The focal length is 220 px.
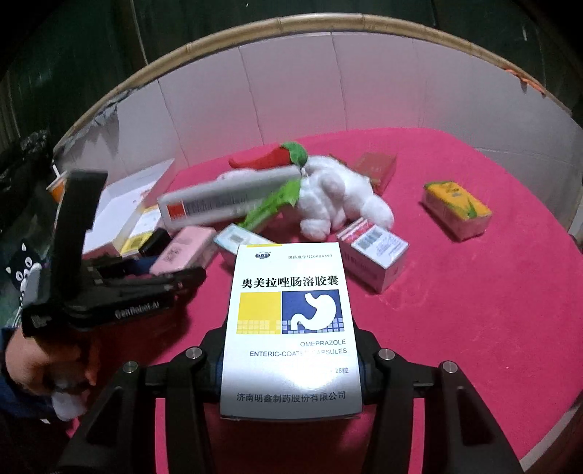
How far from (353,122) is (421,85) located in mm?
207

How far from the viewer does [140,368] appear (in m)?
0.065

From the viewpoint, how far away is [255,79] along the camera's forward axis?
0.364 metres

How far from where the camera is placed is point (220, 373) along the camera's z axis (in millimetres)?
73

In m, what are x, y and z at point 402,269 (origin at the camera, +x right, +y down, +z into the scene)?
(0.094, 0.017, 0.167)

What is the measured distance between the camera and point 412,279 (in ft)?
0.546

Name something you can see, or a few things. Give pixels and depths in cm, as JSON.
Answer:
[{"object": "white Omeprazole capsule box", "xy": [290, 328], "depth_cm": 8.4}, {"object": "white plush", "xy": [335, 197], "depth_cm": 19.1}]

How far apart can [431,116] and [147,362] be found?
69.3cm

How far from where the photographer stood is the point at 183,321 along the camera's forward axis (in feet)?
0.609

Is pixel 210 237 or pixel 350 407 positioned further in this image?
pixel 210 237

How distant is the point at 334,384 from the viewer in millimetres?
68

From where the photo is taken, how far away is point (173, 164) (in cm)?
44.2

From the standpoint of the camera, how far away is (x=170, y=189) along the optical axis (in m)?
0.418

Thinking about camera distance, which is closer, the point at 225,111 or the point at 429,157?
the point at 429,157

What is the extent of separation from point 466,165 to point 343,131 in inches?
10.98

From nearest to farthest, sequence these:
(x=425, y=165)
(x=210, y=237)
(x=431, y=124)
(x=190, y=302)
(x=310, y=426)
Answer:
(x=310, y=426), (x=190, y=302), (x=210, y=237), (x=425, y=165), (x=431, y=124)

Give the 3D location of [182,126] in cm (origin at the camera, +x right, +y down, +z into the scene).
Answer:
(-24.2, -28.2, 42.1)

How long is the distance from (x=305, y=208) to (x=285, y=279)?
107 mm
